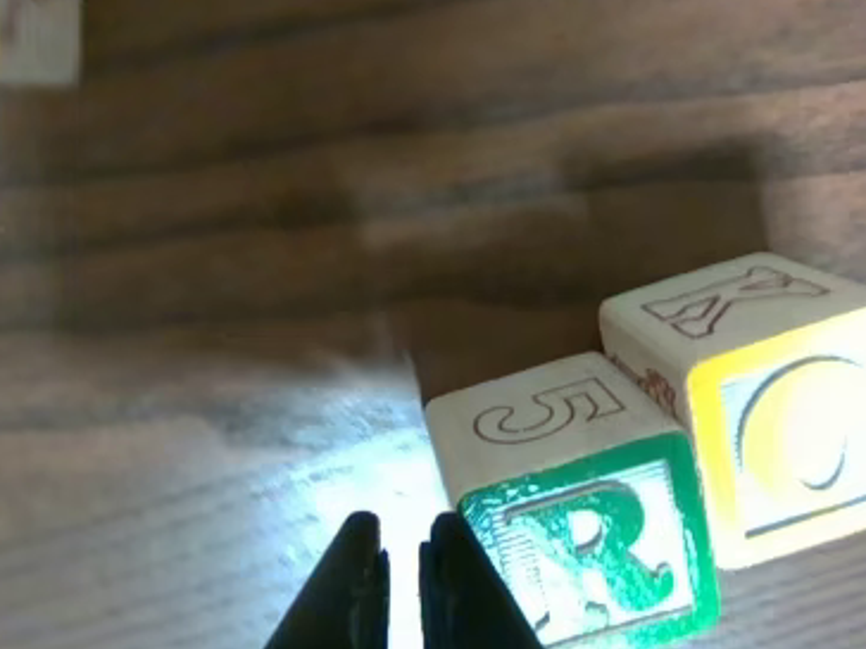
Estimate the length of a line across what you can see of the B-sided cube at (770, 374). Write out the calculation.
Real span: about 4.0 cm
Opposite edges: (736, 261), (822, 540)
Span in pixels = sqrt((822 - 736)^2 + (540 - 261)^2) = 292 px
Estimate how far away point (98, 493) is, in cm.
11.9
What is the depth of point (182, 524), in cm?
12.2
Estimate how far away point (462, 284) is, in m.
0.12
